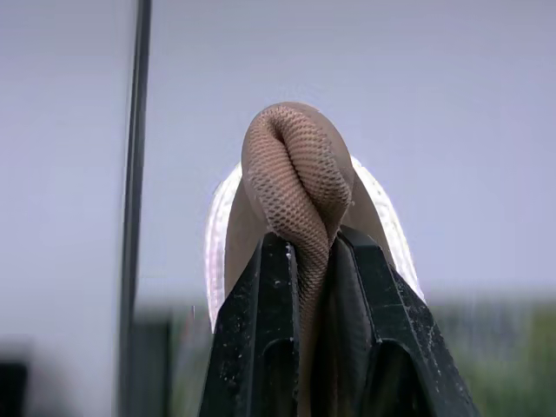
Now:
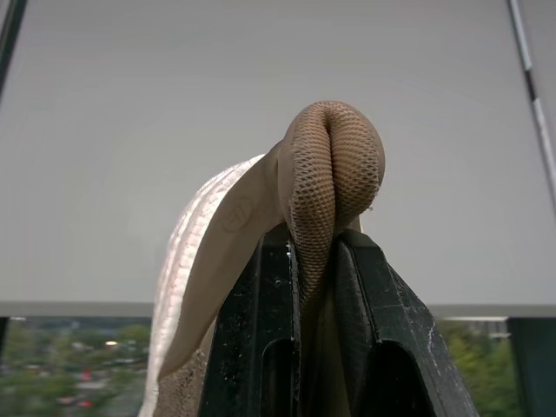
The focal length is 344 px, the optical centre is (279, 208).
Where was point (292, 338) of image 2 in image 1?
on the gripper
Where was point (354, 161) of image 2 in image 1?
moved
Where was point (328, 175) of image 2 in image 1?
moved
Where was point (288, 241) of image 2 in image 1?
on the gripper
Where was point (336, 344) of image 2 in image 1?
on the gripper
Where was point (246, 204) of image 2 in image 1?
moved
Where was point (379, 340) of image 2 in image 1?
on the gripper
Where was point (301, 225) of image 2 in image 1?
moved
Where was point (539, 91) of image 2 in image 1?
out of view
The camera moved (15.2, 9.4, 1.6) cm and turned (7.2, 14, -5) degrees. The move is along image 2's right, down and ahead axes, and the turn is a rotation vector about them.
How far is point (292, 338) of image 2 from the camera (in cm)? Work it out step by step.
Same point in image 1: it moves with the camera, so can't triangulate
Estimated depth ≈ 6.1 cm
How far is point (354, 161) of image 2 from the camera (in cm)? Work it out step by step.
Same point in image 1: it moved, so can't triangulate
Estimated depth ≈ 7.5 cm
